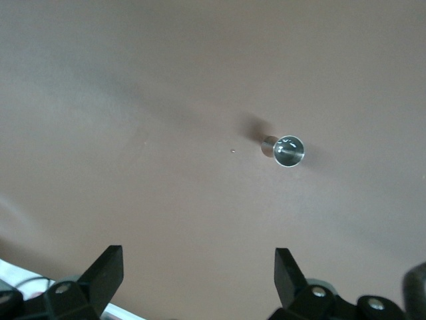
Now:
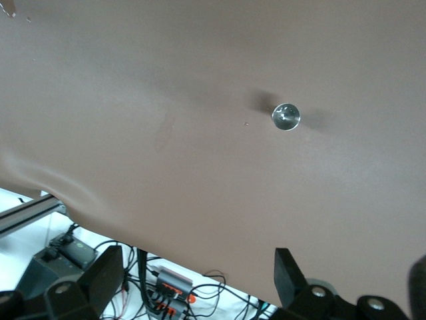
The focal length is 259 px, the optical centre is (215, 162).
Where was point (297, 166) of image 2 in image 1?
[283, 204]
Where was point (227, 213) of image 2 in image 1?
[198, 251]
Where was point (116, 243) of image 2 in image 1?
[48, 280]
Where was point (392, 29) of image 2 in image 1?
[390, 75]
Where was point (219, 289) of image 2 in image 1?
out of view
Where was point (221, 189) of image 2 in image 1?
[194, 223]
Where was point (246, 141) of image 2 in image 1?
[230, 170]
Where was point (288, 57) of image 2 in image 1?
[287, 85]
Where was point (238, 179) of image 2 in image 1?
[216, 213]
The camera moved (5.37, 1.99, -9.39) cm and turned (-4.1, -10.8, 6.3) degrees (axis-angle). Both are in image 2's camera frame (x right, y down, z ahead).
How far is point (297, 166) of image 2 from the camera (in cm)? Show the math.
Same point in image 1: (283, 204)
Lens distortion: small
With the camera's turn undone = (283, 204) rotated by (4.1, 10.8, -6.3) degrees = (341, 177)
Shift in x = 341 - 297 = 44 px
Pixels from centre = 341 - 215 = 126 px
Depth = (focal length * move right - pixels from centre * move ahead) / shift = (259 * 5.37 - 126 * (-9.39)) / 44 = (1390.83 - (-1183.14)) / 44 = 2573.97 / 44 = 58.5 cm
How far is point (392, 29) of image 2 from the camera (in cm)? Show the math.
Same point in image 1: (390, 75)
Lens distortion: small
With the camera's turn undone = (390, 75) rotated by (4.1, 10.8, -6.3) degrees = (466, 11)
Shift in x = 466 - 392 = 74 px
Pixels from centre = 466 - 215 = 251 px
Depth = (focal length * move right - pixels from centre * move ahead) / shift = (259 * 5.37 - 251 * (-9.39)) / 74 = (1390.83 - (-2356.89)) / 74 = 3747.72 / 74 = 50.6 cm
